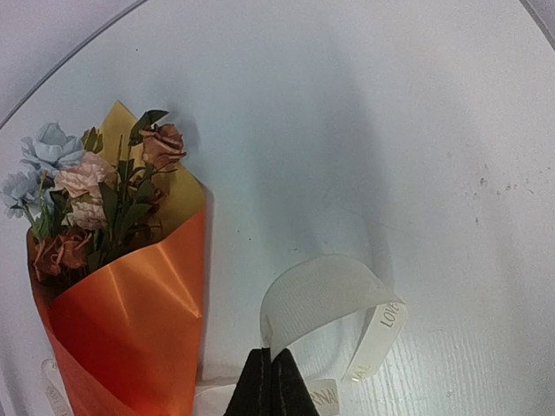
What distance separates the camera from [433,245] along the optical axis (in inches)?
8.73

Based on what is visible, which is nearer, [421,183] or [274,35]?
[421,183]

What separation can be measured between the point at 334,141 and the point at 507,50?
0.683ft

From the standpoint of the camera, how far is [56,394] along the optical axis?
33.2cm

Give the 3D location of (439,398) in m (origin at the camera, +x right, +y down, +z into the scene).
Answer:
(0.140, 0.163, 0.201)

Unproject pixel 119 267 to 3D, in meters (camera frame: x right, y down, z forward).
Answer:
(-0.126, 0.048, 0.219)

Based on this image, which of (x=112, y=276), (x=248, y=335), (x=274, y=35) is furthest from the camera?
(x=274, y=35)

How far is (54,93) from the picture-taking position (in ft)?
1.334

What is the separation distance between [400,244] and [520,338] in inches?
5.65

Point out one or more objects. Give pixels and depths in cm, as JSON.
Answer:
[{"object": "paper", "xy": [125, 340], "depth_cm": 22.5}]

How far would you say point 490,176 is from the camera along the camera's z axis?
0.212 metres

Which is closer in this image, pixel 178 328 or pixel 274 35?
pixel 178 328

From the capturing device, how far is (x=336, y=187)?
0.823 ft

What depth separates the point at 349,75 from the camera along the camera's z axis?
10.20 inches

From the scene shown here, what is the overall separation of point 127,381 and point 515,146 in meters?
0.403

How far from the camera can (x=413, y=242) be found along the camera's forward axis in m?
0.227

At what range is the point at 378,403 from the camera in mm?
216

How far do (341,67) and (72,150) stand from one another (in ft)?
0.839
